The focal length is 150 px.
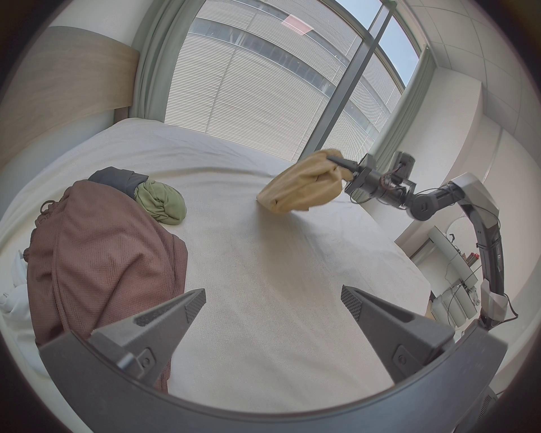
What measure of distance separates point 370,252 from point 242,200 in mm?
571

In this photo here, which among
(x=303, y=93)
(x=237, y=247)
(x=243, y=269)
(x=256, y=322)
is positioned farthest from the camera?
(x=303, y=93)

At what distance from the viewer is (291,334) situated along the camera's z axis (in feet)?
0.673

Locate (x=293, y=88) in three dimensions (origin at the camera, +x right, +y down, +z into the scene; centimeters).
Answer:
(20.0, -111.2, 100.4)

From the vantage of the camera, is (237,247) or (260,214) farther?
(260,214)

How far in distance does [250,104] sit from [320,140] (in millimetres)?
741

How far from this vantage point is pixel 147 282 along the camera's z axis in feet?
0.494

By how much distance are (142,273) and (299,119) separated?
153.0 centimetres

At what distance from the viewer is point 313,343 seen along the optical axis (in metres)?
0.202

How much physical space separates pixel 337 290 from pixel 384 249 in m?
0.550

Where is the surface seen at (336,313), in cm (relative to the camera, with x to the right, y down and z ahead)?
(14.7, 21.4, 27.0)

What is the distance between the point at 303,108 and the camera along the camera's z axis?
1.148 m

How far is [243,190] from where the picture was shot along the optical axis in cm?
49.2

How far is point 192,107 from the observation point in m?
0.857

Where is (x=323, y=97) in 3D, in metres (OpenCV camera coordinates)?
(0.516, -1.158, 1.120)

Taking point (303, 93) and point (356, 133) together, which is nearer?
point (303, 93)

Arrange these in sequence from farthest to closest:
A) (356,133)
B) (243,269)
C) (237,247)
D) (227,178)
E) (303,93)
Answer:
(356,133) > (303,93) > (227,178) > (237,247) > (243,269)

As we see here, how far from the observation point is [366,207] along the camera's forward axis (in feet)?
6.132

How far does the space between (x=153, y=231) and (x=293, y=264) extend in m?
0.302

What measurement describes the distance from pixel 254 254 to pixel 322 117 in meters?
1.536

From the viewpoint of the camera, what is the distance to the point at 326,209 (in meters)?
0.718

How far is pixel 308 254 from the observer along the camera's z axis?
0.390m

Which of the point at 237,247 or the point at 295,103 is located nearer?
the point at 237,247
